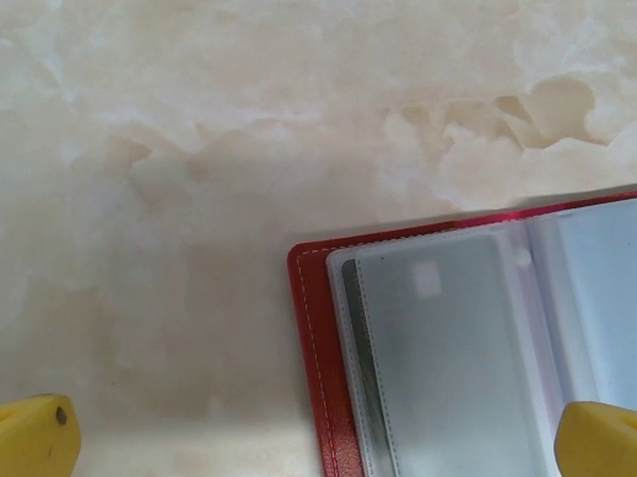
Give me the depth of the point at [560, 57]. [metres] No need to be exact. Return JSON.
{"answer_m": 0.18}
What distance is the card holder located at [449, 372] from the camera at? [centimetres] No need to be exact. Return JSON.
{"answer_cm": 15}
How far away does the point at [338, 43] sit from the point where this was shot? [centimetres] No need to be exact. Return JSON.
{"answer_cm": 17}
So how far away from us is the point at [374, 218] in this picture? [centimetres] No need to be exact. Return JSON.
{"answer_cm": 16}
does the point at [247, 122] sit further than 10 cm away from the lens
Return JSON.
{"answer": true}
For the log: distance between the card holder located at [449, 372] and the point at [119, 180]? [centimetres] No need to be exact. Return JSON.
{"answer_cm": 12}
